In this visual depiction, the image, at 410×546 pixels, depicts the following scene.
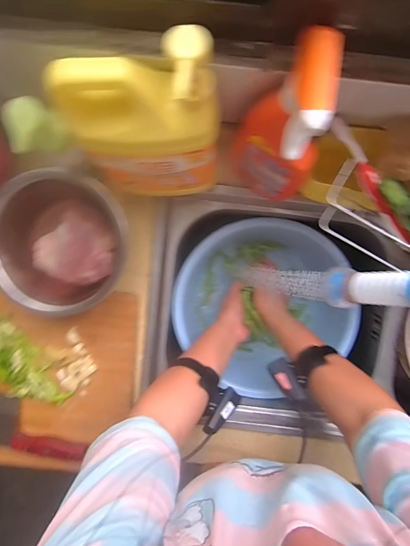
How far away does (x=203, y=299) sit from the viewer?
64.9 centimetres

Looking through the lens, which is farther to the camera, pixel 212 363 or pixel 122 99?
pixel 212 363

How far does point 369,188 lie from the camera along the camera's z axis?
0.36 m

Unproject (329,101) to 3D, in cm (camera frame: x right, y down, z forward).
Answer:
(9.1, -12.6, 22.6)

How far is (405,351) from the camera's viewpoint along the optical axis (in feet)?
1.65

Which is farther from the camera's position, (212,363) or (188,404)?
(212,363)

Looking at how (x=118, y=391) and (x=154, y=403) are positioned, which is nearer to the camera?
(x=154, y=403)

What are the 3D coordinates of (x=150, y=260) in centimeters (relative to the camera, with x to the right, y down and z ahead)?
(-8.7, -2.0, 49.5)

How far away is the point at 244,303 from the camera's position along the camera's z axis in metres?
0.58

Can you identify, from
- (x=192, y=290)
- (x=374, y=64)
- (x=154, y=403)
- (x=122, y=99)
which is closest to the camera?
(x=122, y=99)

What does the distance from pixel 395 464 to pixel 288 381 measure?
16.9 centimetres

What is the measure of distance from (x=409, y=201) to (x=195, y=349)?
0.34m

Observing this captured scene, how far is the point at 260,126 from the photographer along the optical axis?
335 millimetres

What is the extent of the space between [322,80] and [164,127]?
0.14 m

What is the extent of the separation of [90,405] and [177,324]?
19.4cm

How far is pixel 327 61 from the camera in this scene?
0.22 m

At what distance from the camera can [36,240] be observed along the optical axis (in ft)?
1.47

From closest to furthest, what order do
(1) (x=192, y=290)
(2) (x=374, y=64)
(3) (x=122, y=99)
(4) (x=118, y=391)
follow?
(3) (x=122, y=99), (2) (x=374, y=64), (4) (x=118, y=391), (1) (x=192, y=290)

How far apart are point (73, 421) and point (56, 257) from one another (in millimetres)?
278

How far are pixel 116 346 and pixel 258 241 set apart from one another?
33.4 cm

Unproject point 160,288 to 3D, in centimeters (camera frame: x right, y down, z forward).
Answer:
(-7.4, 2.5, 50.5)

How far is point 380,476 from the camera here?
326 mm

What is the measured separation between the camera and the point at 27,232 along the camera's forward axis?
0.44 metres
